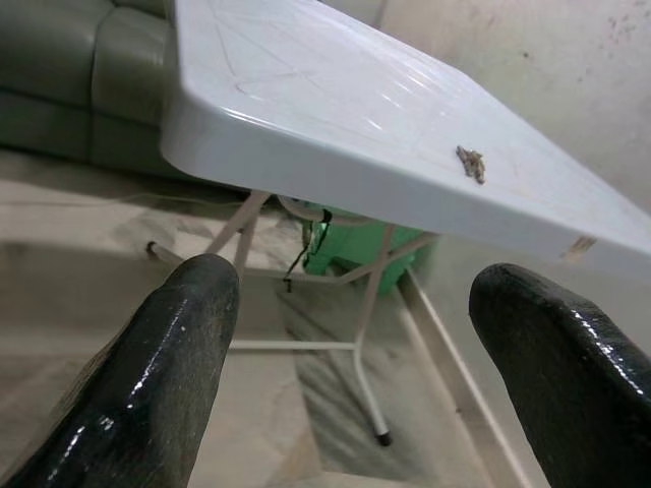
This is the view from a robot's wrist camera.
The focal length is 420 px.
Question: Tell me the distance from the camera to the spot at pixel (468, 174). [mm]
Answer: 345 mm.

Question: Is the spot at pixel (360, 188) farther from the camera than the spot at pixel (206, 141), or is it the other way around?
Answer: The spot at pixel (360, 188).

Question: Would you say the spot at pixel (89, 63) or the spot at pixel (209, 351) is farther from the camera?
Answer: The spot at pixel (89, 63).

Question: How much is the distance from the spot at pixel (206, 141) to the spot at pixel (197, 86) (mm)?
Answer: 33 mm.

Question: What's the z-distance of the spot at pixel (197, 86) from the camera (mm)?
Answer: 228 mm.

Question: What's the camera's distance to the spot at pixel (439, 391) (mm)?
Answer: 1172 mm.

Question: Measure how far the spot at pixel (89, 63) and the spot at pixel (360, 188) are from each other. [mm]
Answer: 934 mm.

